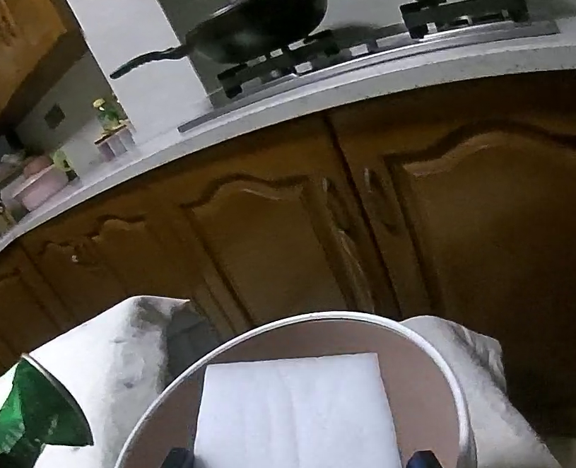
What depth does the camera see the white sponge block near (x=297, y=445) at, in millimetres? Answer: 108 millimetres
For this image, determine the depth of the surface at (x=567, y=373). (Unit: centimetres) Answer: 62.4 centimetres
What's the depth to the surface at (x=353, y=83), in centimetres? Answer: 54.5 centimetres
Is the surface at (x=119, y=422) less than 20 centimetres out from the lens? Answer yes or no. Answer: No
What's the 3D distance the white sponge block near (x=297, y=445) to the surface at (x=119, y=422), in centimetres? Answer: 25.6 centimetres
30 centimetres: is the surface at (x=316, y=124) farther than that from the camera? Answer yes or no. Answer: Yes
